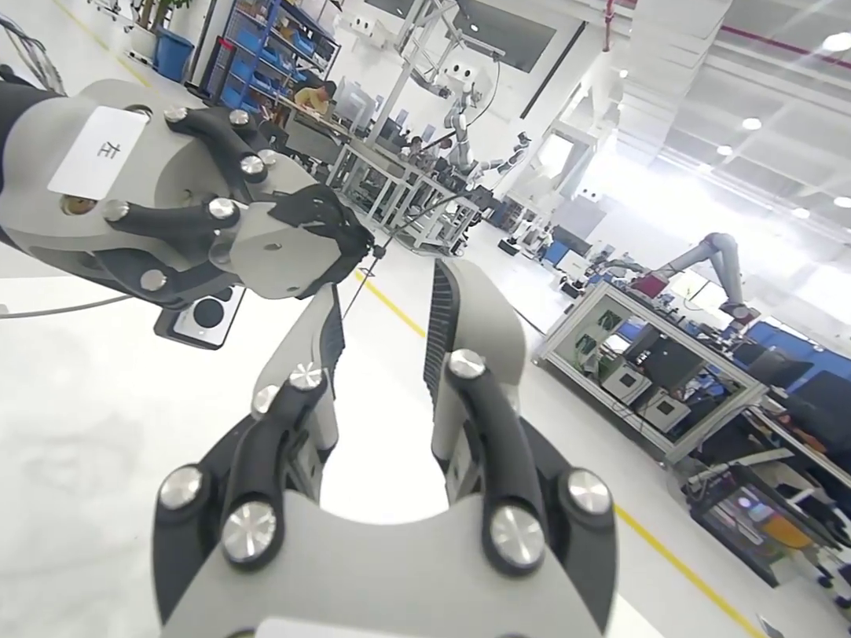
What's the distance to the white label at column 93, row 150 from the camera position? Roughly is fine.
about 5 inches
